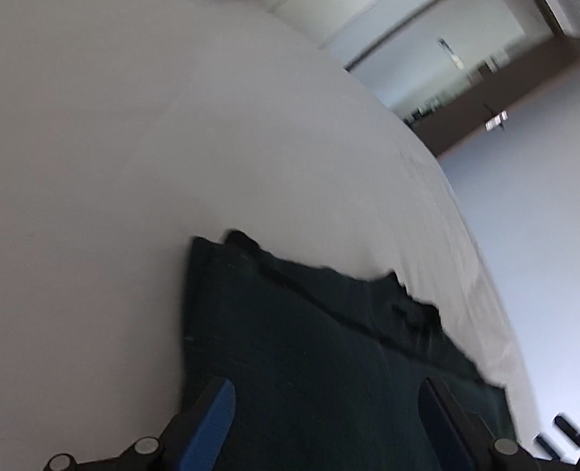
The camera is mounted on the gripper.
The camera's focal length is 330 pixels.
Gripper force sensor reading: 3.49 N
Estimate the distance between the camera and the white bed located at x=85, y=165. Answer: The camera is 18.5 centimeters from the white bed located at x=85, y=165.
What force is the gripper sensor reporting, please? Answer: 3.49 N.
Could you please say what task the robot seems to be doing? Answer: Possibly folding or handling clothing.
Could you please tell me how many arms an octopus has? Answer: An octopus has eight arms.
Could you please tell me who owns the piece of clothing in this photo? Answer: I'm sorry, but the photo doesn't show who owns it.
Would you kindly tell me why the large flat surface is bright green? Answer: It's actually a pale, whitish grey.
